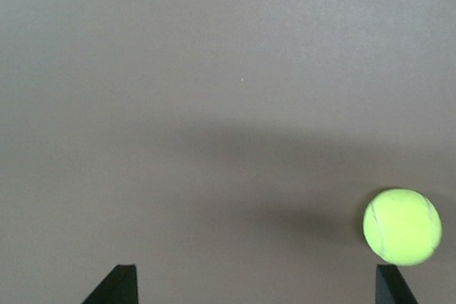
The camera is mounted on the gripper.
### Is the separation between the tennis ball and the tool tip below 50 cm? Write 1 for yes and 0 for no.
1

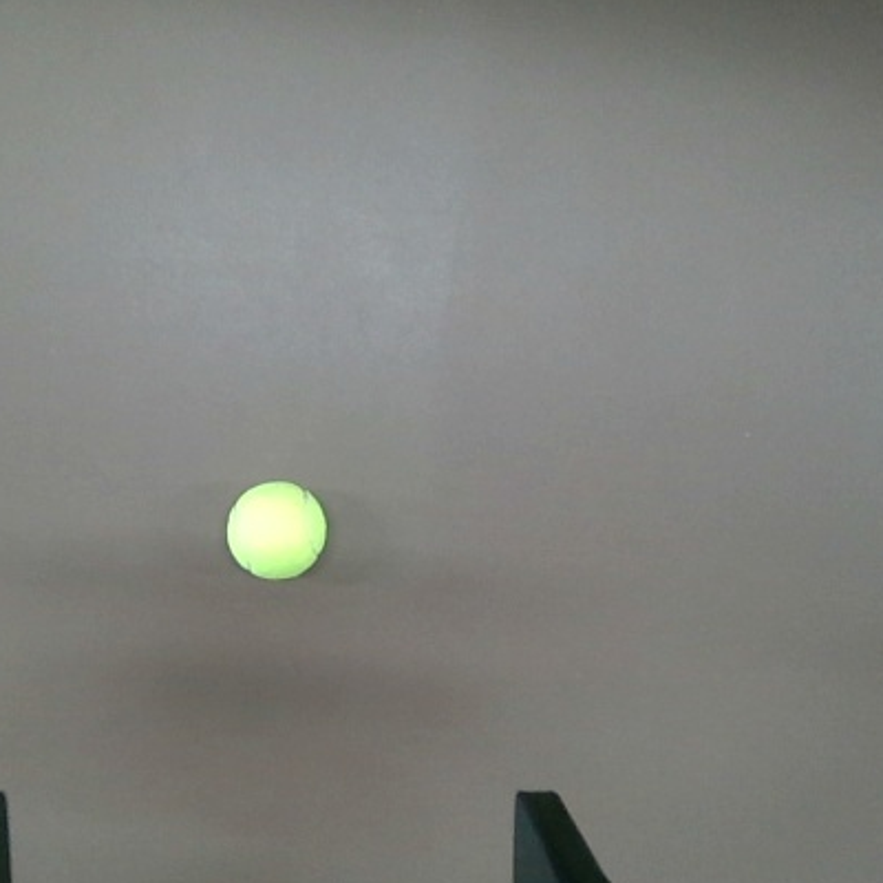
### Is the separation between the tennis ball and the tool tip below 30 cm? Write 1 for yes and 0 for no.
0

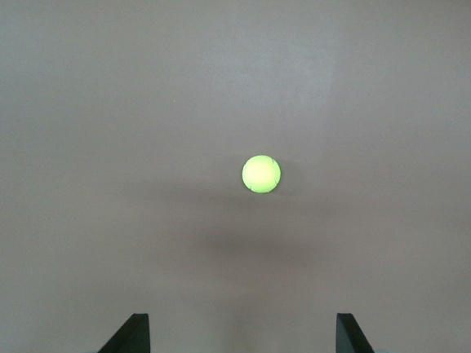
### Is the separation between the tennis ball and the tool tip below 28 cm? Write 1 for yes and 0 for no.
0

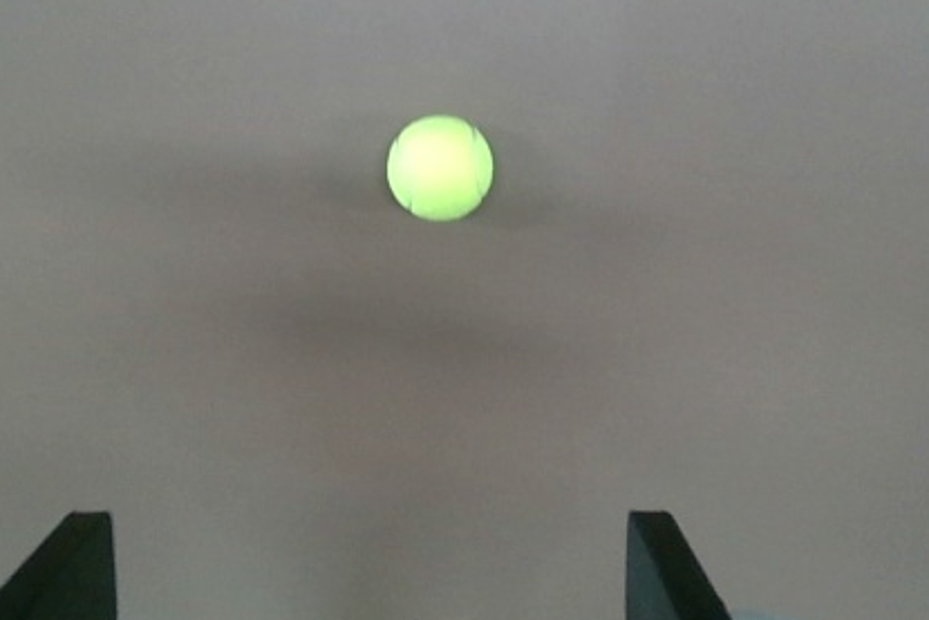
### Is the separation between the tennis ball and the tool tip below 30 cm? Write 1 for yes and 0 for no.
0

